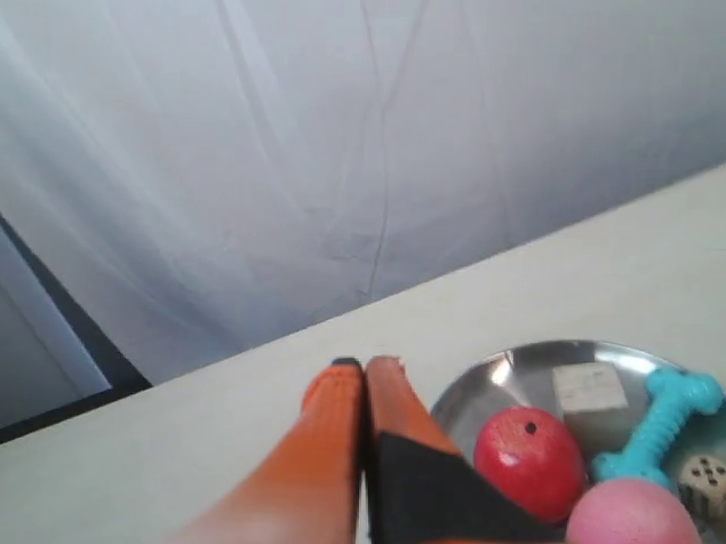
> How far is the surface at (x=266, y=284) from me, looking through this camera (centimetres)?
~83.6 centimetres.
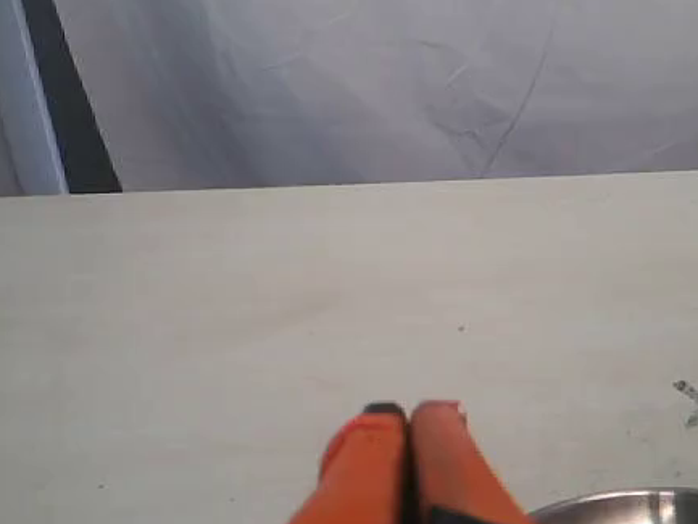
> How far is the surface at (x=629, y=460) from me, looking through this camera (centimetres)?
~38.3 centimetres.
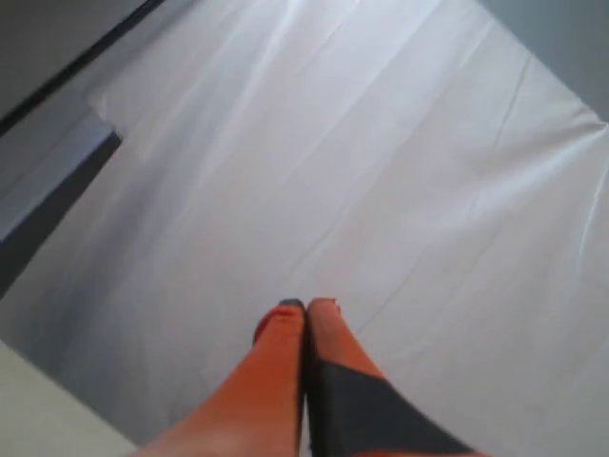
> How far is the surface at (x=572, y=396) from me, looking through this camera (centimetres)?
~81.2 centimetres.
